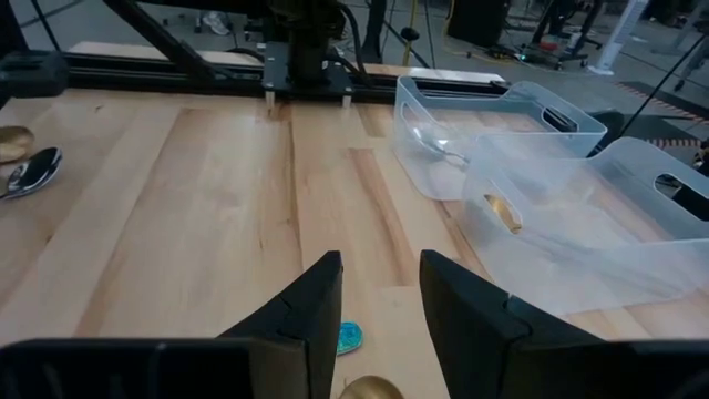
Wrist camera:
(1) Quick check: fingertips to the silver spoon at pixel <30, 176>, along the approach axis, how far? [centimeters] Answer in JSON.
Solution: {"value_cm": 19.7}
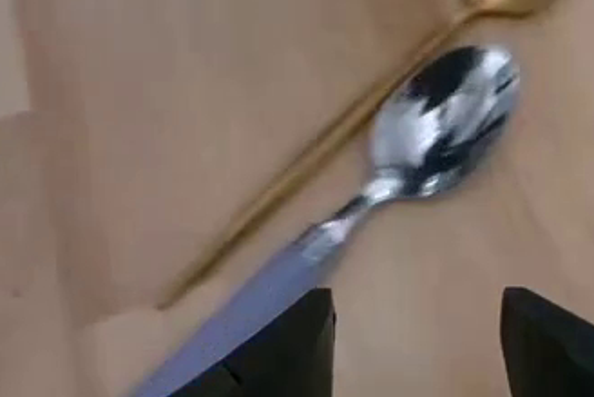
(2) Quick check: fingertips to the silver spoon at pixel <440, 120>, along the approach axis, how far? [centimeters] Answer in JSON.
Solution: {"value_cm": 7.5}
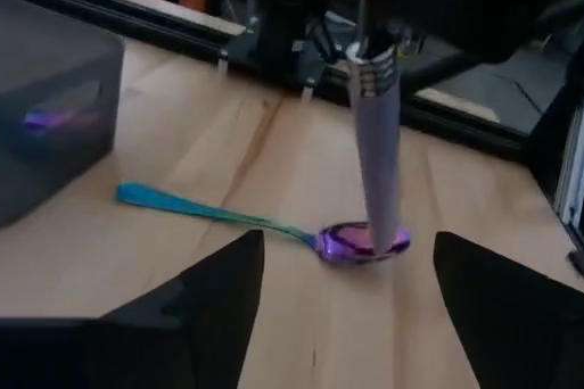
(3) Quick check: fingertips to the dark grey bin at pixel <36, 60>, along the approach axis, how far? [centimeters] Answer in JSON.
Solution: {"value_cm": 20.1}
